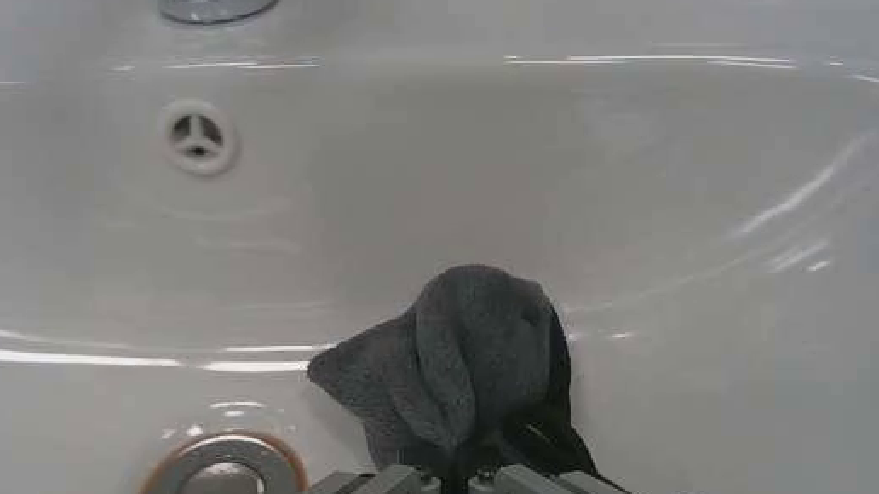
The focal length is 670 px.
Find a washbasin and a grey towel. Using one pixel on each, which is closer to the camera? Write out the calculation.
Washbasin: pixel (733, 210), depth ~ 23.4 cm
Grey towel: pixel (430, 377), depth ~ 20.9 cm
Compare the depths: 20.9 < 23.4
Closer: grey towel
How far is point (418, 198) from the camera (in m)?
0.245
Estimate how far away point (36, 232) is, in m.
0.256
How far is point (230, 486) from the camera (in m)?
0.250
